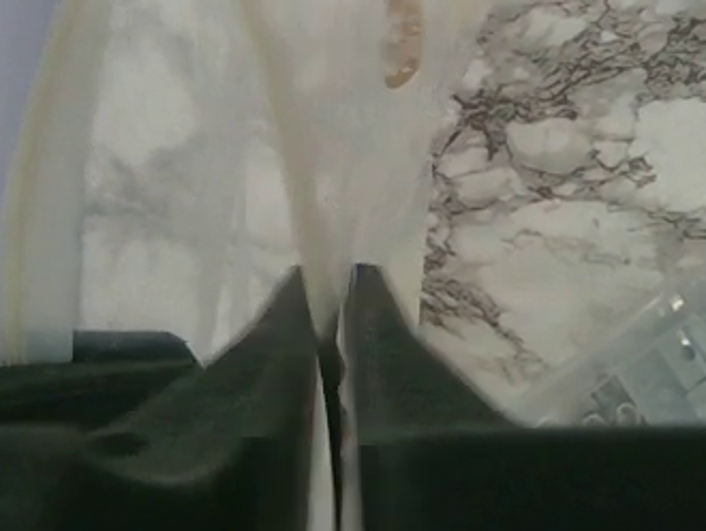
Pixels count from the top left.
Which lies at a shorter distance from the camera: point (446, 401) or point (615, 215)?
Point (446, 401)
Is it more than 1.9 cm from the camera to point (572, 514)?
Yes
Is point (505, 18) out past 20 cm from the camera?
Yes
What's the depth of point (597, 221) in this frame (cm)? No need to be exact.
Approximately 33 cm
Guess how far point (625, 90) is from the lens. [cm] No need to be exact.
Approximately 32 cm
